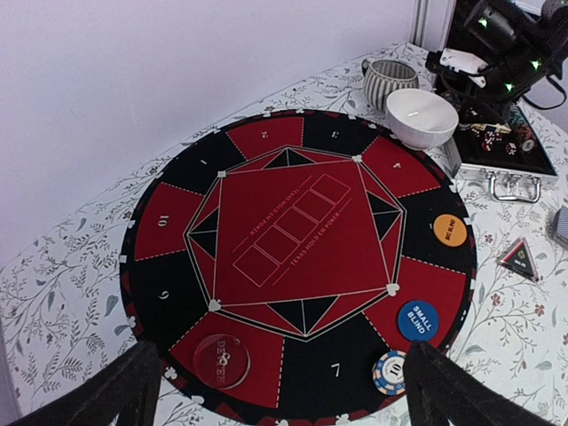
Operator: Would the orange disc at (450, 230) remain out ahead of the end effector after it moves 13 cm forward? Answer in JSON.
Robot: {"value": true}
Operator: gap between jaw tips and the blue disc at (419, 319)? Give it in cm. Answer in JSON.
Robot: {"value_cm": 25.8}
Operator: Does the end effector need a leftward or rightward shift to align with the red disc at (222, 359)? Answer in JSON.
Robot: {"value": "left"}
